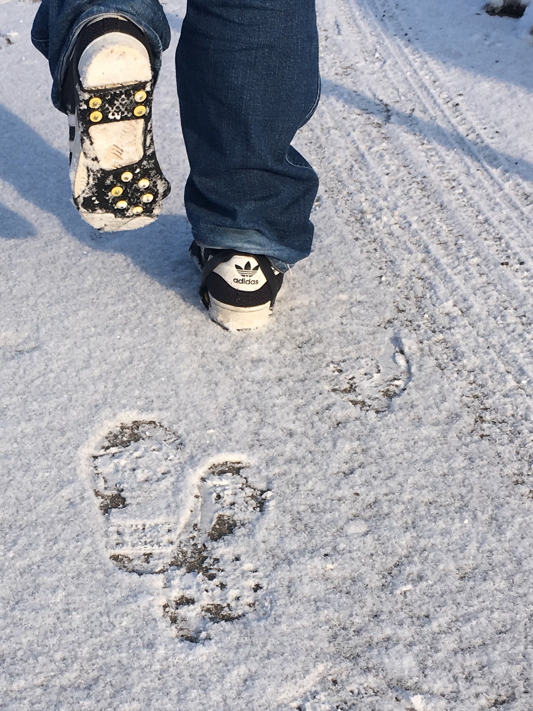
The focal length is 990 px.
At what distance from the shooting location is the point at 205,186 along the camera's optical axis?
1.69 meters

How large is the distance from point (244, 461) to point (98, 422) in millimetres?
241

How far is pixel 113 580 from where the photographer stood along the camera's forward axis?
1274 millimetres

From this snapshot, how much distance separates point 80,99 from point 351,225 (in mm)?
885

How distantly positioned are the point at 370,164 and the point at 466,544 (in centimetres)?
124

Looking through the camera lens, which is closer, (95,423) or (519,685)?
(519,685)

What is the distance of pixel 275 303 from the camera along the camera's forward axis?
189cm

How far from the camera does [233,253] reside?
172 centimetres

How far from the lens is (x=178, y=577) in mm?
1291

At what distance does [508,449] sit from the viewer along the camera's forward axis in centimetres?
157

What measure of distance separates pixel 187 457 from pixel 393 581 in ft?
1.19

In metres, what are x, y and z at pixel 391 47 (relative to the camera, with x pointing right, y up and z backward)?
(0.35, 0.89, -3.04)

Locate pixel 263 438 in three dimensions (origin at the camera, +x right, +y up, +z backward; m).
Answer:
(-0.01, -0.13, -1.54)

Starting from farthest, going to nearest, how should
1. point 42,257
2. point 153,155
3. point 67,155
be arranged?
point 67,155 > point 42,257 > point 153,155

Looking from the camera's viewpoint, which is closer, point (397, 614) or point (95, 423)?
point (397, 614)

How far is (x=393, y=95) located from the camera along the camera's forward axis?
9.03ft

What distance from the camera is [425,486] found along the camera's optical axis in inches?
58.2

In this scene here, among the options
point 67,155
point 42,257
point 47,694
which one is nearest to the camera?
point 47,694

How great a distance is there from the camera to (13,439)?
4.88 ft

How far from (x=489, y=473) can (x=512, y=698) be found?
1.35 ft

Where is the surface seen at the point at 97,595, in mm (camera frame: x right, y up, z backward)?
(-218, -310, -1247)

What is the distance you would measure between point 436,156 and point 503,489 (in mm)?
1158

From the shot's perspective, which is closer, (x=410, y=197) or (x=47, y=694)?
(x=47, y=694)
